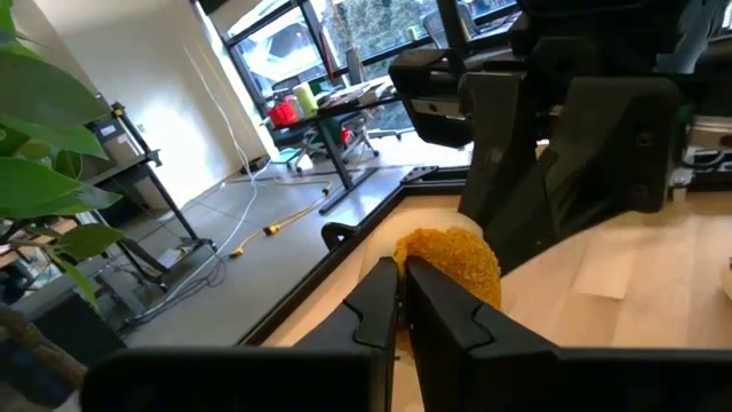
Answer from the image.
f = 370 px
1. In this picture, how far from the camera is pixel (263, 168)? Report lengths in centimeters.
Roughly 546 centimeters.
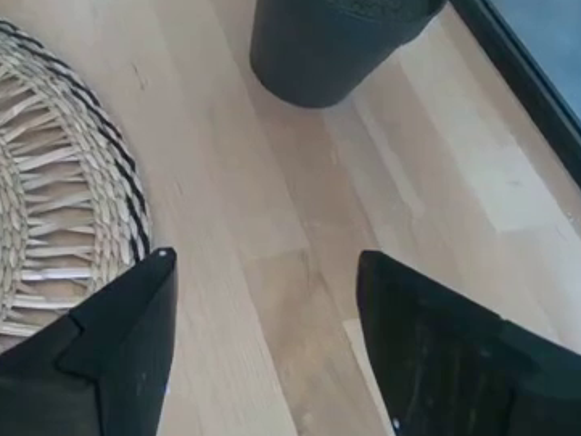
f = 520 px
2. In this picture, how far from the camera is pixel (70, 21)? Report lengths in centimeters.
Roughly 35 centimeters.
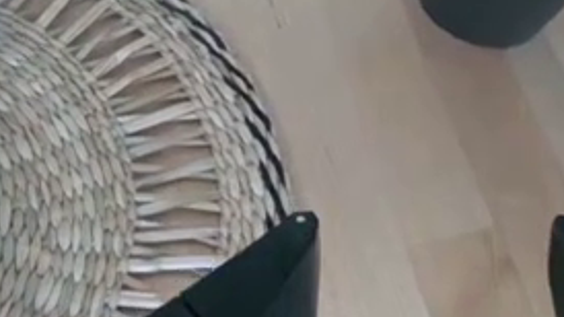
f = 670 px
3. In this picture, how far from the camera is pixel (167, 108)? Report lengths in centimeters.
Roughly 32 centimeters.
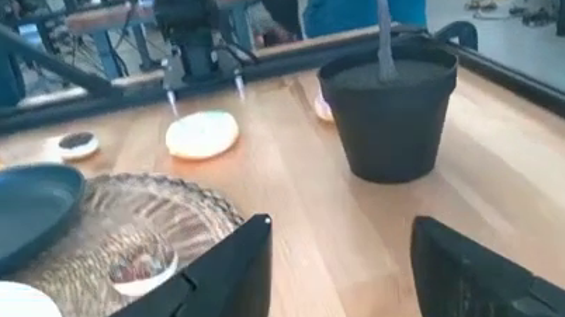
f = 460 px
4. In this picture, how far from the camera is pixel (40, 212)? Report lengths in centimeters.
Roughly 45 centimeters.
